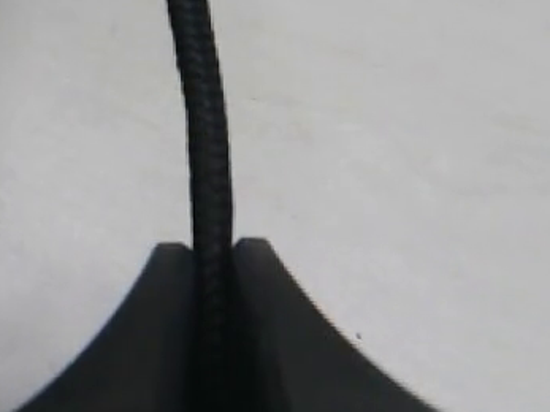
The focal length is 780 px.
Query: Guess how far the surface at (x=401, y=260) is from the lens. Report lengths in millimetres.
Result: 198 mm
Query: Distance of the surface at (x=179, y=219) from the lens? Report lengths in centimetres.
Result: 18.9 cm
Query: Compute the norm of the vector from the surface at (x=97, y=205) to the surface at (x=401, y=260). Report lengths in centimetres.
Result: 7.5 cm
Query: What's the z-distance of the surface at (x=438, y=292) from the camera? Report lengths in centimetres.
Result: 19.8 cm
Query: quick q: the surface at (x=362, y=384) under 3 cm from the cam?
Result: no
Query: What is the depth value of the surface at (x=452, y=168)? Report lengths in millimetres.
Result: 206 mm
